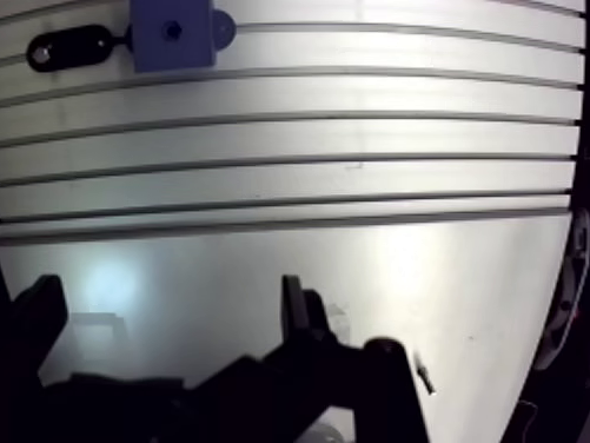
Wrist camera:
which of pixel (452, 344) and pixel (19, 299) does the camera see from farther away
Pixel (452, 344), by depth.

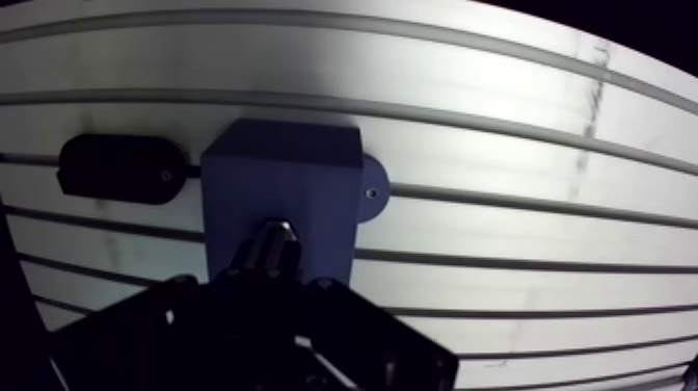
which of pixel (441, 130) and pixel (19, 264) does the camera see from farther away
Pixel (19, 264), by depth.

